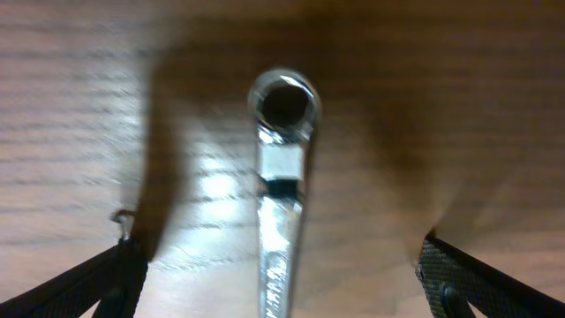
**The distance from the gripper fingertips to the shiny wrench is what? Round it.**
5 cm

